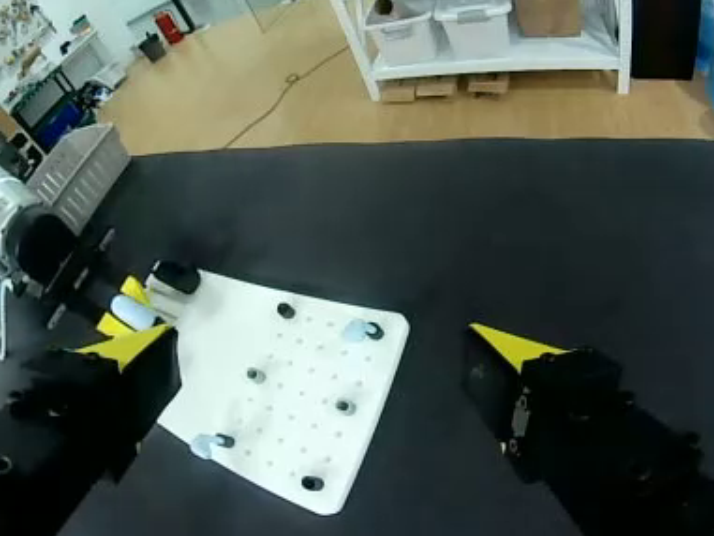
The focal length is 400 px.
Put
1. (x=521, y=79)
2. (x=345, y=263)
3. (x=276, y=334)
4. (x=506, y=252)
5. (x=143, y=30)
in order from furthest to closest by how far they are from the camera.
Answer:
(x=143, y=30) > (x=521, y=79) > (x=345, y=263) > (x=276, y=334) > (x=506, y=252)

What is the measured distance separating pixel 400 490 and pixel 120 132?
342.5 cm

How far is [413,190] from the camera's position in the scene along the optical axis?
0.367 meters

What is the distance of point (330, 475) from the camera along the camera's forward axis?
0.248 meters

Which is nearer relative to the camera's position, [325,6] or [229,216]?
[229,216]

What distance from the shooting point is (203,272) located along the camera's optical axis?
390 mm

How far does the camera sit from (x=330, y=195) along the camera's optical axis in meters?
0.399

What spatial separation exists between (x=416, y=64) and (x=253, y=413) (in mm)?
1592

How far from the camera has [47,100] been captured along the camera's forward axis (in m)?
2.874

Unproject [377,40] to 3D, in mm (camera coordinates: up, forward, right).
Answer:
(937, 1451, 96)

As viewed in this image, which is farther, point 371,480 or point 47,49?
point 47,49

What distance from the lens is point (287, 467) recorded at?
0.259 m

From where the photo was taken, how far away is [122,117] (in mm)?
2923

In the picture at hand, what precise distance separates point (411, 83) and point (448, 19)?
427 millimetres

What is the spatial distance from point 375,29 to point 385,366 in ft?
4.877

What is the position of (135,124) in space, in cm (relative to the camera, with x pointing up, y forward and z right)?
(109.3, 268.3, -178.7)

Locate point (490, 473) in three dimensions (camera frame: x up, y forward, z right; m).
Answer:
(-0.136, 0.222, 0.085)

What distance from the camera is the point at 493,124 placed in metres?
1.412

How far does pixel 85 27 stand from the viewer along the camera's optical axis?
10.589 ft

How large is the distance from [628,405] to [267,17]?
3818mm

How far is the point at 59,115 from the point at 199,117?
6.671ft

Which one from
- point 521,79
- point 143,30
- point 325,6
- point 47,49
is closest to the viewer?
point 521,79
